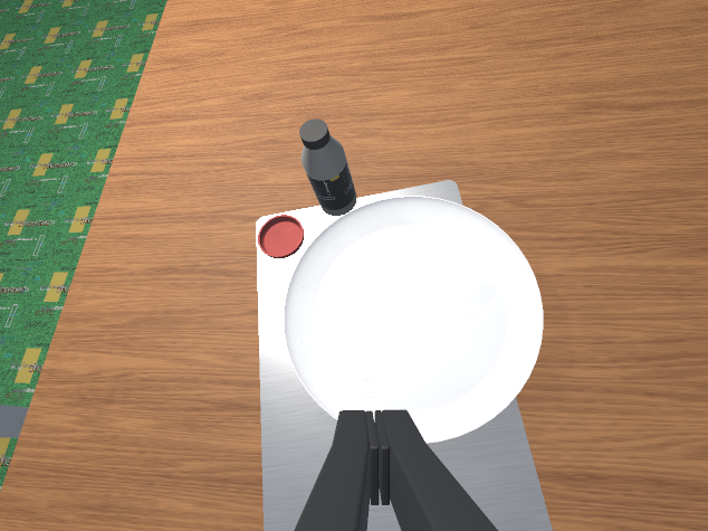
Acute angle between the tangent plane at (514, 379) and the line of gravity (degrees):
61
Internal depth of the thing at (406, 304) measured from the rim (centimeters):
1.6
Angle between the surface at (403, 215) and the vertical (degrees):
68
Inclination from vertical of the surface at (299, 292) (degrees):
65
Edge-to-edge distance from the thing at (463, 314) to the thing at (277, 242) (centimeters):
1.7
